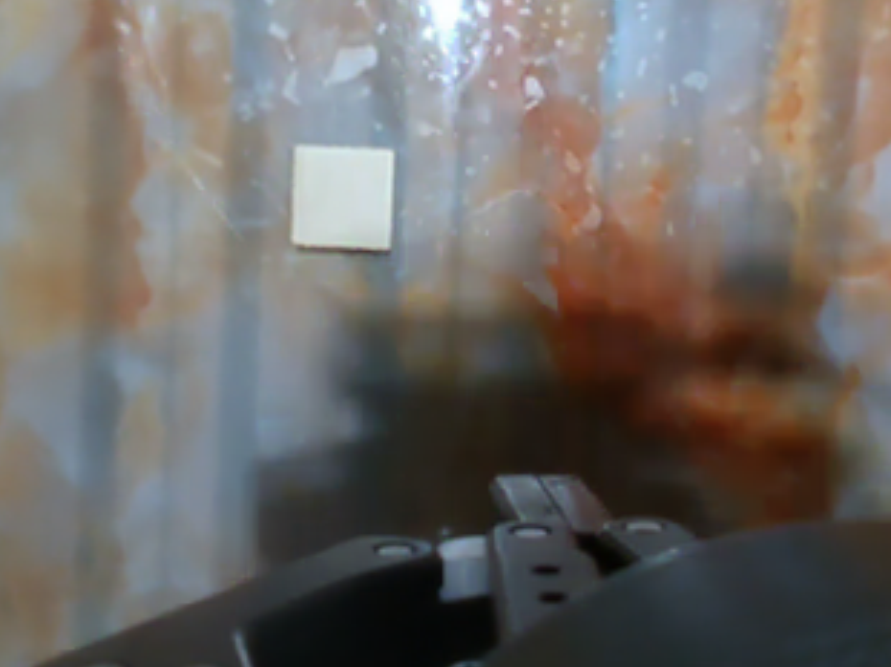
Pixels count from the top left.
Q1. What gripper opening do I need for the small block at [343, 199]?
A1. 30 mm

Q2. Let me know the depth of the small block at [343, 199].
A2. 384 mm

